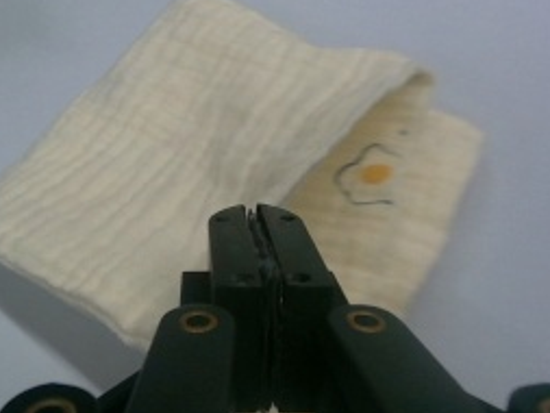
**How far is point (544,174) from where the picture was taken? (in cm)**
20.3 cm or so.

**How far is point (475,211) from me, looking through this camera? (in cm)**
Looks like 19.3 cm.

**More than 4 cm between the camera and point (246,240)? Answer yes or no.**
yes

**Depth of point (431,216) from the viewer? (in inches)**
6.9 in, roughly.

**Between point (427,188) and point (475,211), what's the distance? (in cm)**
2.5 cm or so.

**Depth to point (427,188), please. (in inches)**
It's 7.2 in away.

